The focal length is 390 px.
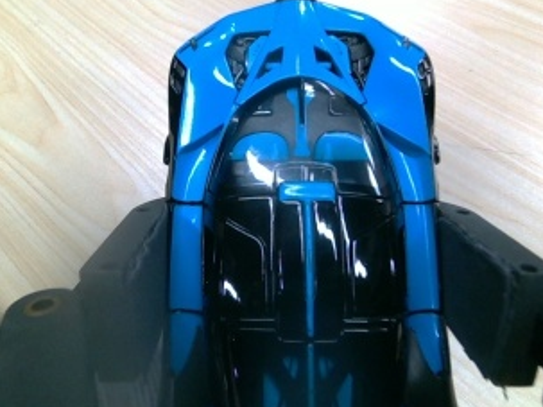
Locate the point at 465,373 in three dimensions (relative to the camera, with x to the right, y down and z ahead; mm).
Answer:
(82, 72, 167)

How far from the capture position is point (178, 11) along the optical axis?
0.911 feet

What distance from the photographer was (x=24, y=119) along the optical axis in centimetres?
24.1

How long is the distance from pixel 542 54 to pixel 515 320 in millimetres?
245

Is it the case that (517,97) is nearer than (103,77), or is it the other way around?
(517,97)

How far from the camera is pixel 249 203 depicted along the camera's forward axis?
0.080 m

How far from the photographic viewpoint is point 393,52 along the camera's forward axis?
89mm

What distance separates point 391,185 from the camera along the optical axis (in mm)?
81

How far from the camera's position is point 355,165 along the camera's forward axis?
0.265 feet

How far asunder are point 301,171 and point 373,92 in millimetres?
25

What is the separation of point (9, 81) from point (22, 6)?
0.077 metres

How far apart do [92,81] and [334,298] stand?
0.238m

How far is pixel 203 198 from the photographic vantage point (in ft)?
0.265

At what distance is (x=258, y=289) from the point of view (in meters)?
0.078

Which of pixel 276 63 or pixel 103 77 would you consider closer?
pixel 276 63

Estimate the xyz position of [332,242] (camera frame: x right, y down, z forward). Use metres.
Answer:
(0.012, 0.008, 0.079)

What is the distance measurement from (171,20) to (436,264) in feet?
0.858

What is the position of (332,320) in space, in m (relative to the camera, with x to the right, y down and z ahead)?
(0.012, 0.023, 0.078)

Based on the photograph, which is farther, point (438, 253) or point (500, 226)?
point (500, 226)

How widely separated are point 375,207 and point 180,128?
0.147 feet

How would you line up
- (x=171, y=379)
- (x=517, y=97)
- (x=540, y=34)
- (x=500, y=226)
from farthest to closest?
(x=540, y=34) → (x=517, y=97) → (x=500, y=226) → (x=171, y=379)

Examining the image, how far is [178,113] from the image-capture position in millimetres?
86

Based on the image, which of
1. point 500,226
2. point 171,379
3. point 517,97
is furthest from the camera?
point 517,97
